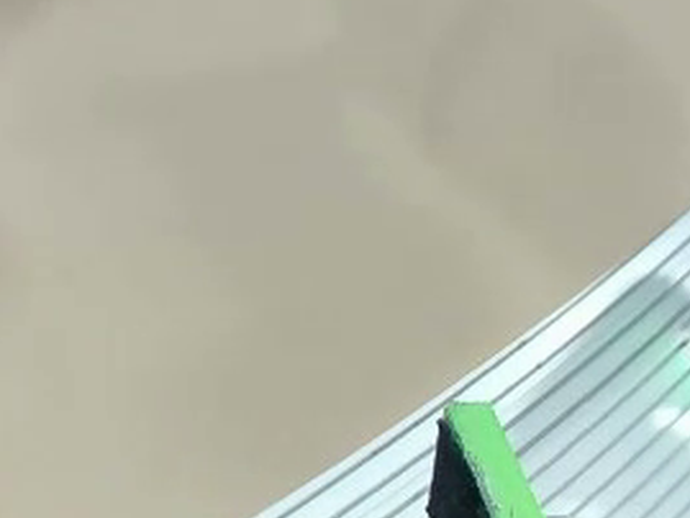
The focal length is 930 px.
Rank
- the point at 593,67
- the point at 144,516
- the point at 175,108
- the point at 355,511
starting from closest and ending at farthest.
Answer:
the point at 144,516
the point at 175,108
the point at 355,511
the point at 593,67

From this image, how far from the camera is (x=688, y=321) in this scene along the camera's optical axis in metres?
1.061

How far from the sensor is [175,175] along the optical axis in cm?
79.7

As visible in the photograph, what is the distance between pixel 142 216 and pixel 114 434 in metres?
0.188

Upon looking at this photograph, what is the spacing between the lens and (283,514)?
871mm

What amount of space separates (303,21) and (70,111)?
24.5 cm

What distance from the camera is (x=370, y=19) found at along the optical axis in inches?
35.51

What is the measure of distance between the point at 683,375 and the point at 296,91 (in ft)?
1.834

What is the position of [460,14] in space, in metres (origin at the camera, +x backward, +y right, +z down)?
(-0.933, 0.123, -0.248)

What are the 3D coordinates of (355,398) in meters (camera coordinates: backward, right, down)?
(-0.779, 0.010, 0.117)

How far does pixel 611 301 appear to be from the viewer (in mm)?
1040

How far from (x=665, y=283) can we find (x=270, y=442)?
555 millimetres

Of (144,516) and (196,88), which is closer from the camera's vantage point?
(144,516)

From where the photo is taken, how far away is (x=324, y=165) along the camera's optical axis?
839mm

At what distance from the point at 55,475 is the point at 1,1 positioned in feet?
1.438

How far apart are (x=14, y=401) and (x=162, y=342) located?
13.1 centimetres

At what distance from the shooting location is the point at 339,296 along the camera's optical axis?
31.64 inches

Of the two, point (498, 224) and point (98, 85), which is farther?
point (498, 224)

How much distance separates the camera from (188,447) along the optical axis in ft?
2.396

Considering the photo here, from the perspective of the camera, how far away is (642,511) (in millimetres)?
974

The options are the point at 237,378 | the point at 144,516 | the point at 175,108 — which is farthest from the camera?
the point at 175,108

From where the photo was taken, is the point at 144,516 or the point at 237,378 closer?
the point at 144,516

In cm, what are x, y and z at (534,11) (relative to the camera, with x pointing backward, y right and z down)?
(-96.1, 20.8, -25.8)
